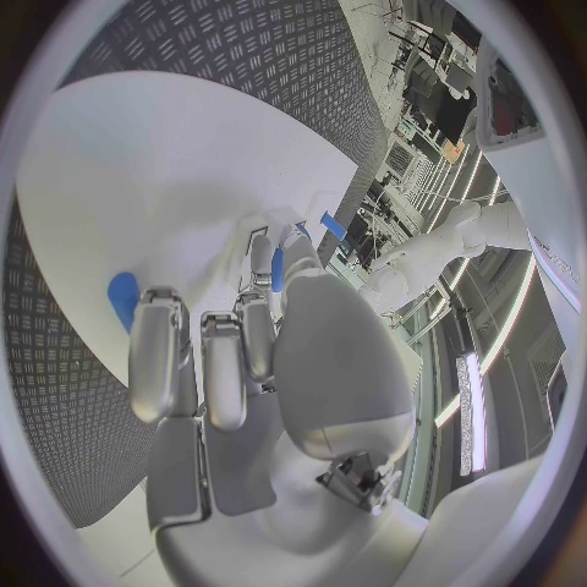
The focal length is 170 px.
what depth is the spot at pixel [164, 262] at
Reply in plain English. I'd estimate 7.7cm.
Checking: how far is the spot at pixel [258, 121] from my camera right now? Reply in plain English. I'd estimate 7.4cm.
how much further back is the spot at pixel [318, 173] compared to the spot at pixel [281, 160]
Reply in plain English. It's 5.4cm farther away.
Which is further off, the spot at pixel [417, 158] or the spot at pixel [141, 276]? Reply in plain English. The spot at pixel [417, 158] lies farther out.
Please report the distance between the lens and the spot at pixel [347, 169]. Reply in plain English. I'd say 23.4cm.
